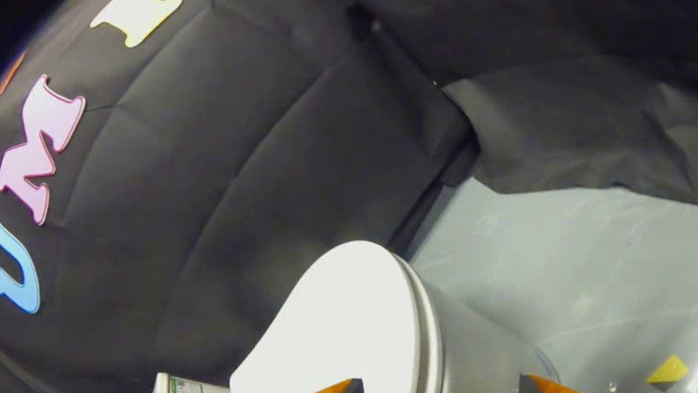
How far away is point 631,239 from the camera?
38.6 cm

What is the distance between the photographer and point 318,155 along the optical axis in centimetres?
77.6

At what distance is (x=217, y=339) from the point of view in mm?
826

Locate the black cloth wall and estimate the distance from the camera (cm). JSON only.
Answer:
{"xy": [221, 181], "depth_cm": 72.1}

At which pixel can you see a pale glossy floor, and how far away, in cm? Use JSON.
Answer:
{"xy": [645, 284], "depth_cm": 32.3}

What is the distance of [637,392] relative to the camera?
9.01 inches

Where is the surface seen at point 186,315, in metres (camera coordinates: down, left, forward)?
(0.335, 0.473, 0.784)

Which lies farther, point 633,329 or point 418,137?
point 418,137

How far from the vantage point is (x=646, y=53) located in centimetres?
32.4

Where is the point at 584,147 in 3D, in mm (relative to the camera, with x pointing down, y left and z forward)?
(-148, -489, 577)

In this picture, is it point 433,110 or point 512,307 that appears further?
point 433,110

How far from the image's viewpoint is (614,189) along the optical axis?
47.1 centimetres

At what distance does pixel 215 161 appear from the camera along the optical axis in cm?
70.4

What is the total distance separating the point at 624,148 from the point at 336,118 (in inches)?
24.89

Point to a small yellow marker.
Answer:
(666,371)

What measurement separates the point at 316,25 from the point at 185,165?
0.456 meters

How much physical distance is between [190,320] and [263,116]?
62.8 centimetres

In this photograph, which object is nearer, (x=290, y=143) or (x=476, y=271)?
(x=476, y=271)

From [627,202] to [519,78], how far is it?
1.227 feet

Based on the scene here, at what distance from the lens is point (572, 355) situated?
35.2cm
